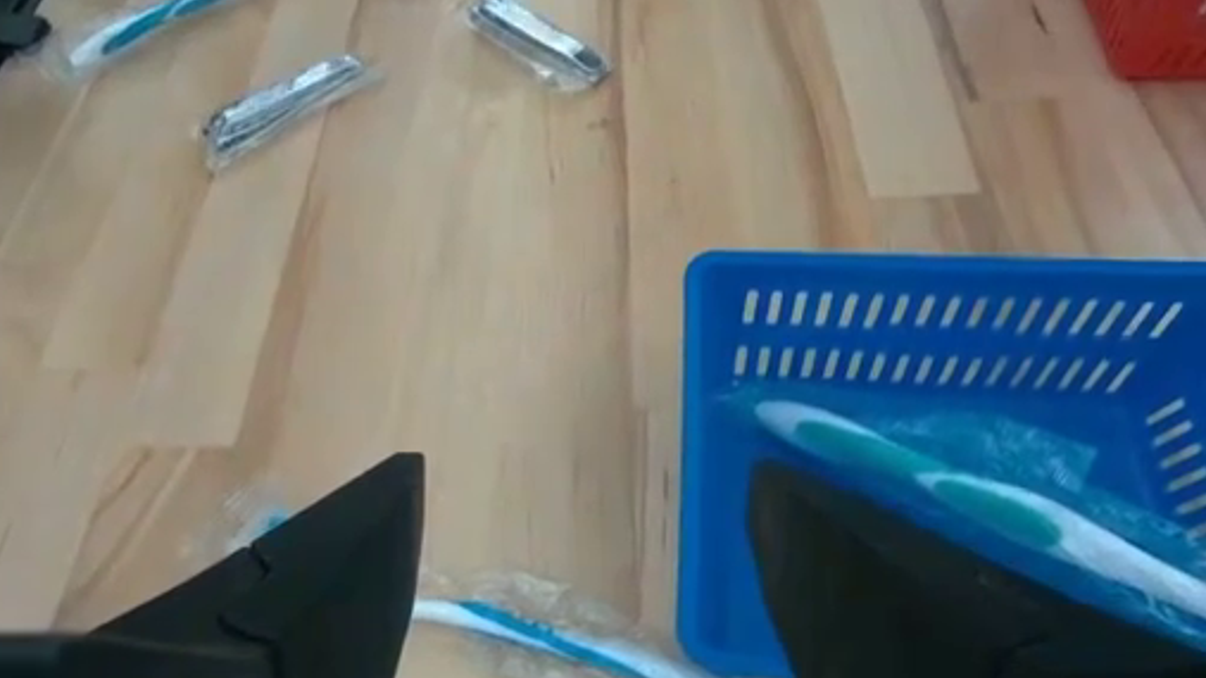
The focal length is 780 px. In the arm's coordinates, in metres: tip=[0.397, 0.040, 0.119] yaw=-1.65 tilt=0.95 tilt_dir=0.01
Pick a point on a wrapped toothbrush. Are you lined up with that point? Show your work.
Wrapped toothbrush: pixel (560, 631)
Going straight down, the gripper lands at: (624, 668)
Offset right in the picture: about -0.018 m
Offset up in the picture: about 0.011 m
Picture right, in the arm's axes = (cos(yaw), sin(yaw)) = (cos(-1.65), sin(-1.65)) = (-0.079, -0.997)
Picture up, in the arm's axes = (-sin(yaw), cos(yaw)) = (0.997, -0.079)
Move = offset right * picture right + offset up * picture up = -0.018 * (-0.079, -0.997) + 0.011 * (0.997, -0.079) = (0.012, 0.017) m
Target = tip + move = (0.397, 0.040) + (0.012, 0.017) = (0.409, 0.057) m
Distance to move = sqrt(0.012^2 + 0.017^2) = 0.021 m
Lined up (within 0.02 m)? 0.021 >= 0.02, so no
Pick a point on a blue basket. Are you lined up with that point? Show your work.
Blue basket: pixel (964, 310)
Going straight down, the gripper lands at: (624, 668)
Offset right in the picture: about 0.103 m
Offset up in the picture: about 0.087 m
Picture right, in the arm's axes = (cos(yaw), sin(yaw)) = (cos(-1.65), sin(-1.65)) = (-0.079, -0.997)
Picture up, in the arm's axes = (-sin(yaw), cos(yaw)) = (0.997, -0.079)
Move = offset right * picture right + offset up * picture up = 0.103 * (-0.079, -0.997) + 0.087 * (0.997, -0.079) = (0.079, -0.110) m
Target = tip + move = (0.397, 0.040) + (0.079, -0.110) = (0.476, -0.070) m
Distance to move = sqrt(0.079^2 + (-0.110)^2) = 0.135 m
Lined up (within 0.02 m)? 0.135 >= 0.02, so no
